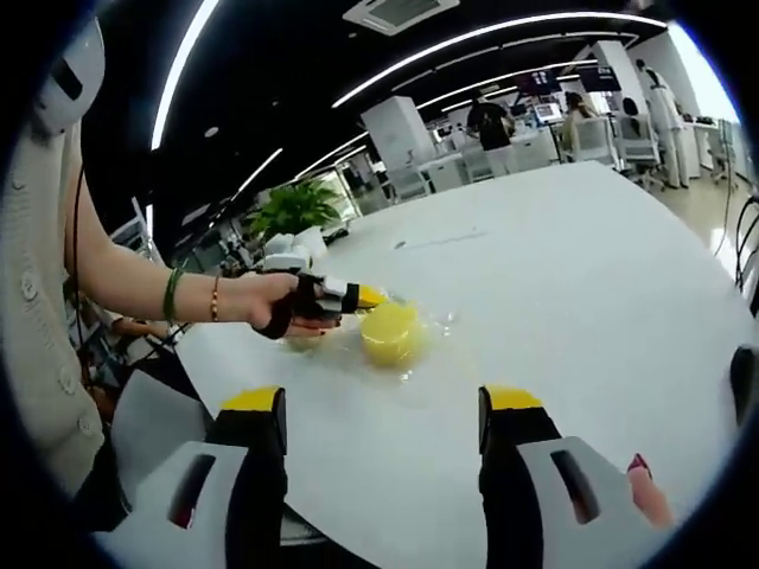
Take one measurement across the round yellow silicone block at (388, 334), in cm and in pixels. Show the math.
True size ≈ 7.9 cm
Edge pixels: (361, 334), (423, 334)
Size in pixels = 423 − 361 = 62 px
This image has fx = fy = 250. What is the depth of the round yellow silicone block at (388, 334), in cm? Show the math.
Distance = focal length × true size / size in pixels = 250 × 7.9 / 62 = 31.9 cm
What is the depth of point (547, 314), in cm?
24.3
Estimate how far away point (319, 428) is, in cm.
24.7
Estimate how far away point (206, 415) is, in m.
0.364
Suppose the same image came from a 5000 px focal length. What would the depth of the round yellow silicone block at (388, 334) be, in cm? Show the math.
Distance = focal length × true size / size in pixels = 5000 × 7.9 / 62 = 637.1 cm
